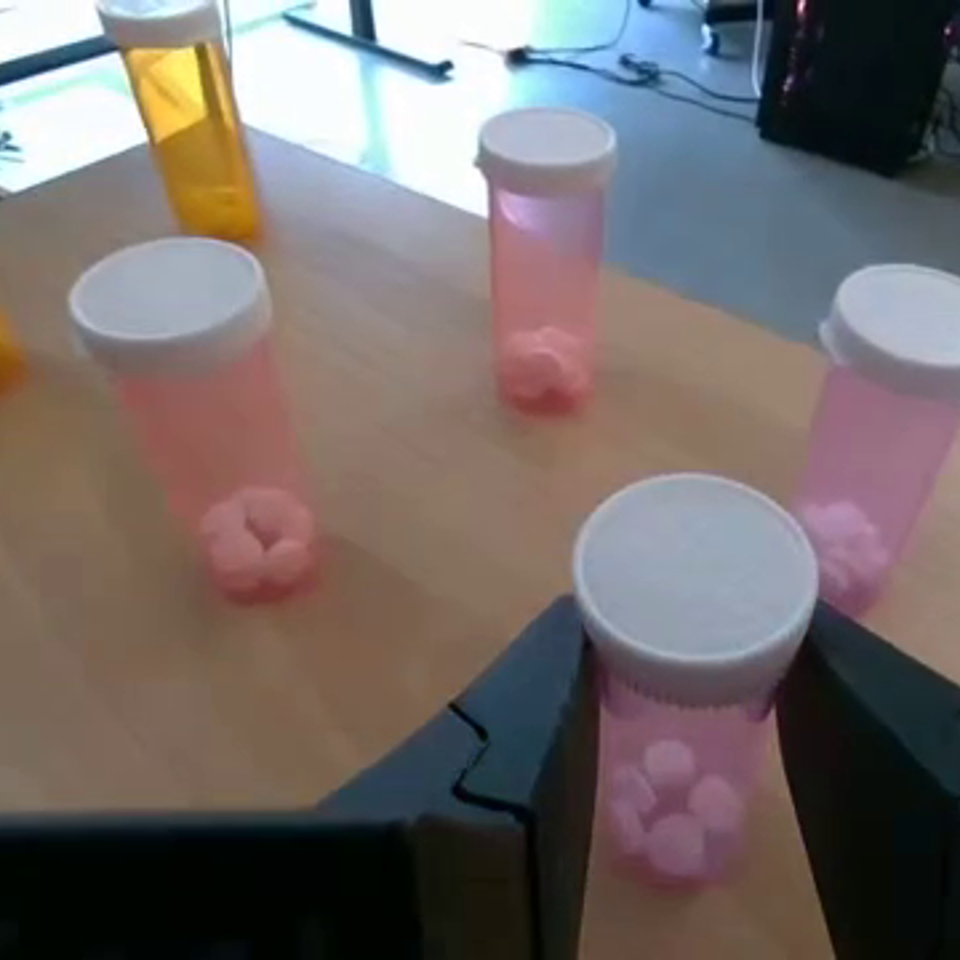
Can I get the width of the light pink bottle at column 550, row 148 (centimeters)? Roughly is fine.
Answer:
around 2 cm
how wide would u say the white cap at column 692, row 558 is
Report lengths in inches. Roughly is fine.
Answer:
around 1 in
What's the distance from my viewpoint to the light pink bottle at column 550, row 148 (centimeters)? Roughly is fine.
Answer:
around 16 cm
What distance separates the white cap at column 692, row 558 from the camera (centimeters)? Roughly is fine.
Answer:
around 9 cm
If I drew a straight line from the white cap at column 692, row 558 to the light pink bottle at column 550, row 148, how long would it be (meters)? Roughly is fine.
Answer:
around 0.10 m
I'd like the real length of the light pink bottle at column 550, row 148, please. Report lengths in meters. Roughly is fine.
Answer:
around 0.07 m
